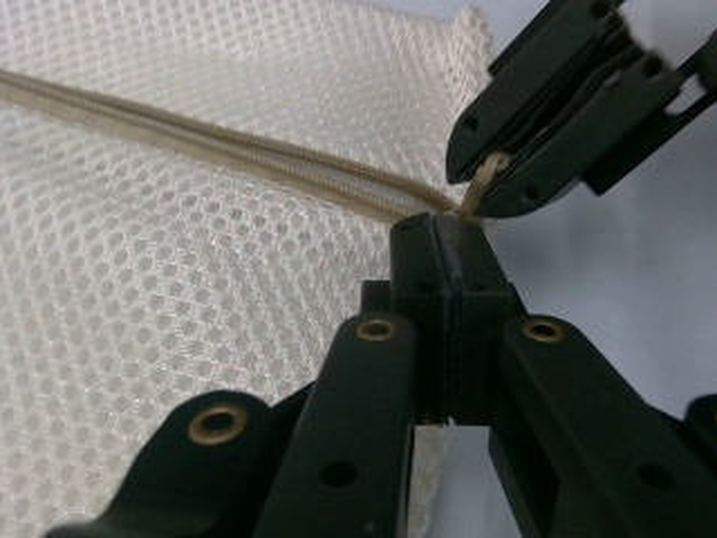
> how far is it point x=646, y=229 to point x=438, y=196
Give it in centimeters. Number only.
6.3
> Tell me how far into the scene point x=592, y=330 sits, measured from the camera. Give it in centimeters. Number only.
11.2
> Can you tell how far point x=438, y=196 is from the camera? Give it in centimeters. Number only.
10.6
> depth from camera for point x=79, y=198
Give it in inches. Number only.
4.4
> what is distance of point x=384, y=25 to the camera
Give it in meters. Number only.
0.144
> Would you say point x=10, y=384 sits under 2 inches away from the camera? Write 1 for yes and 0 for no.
0
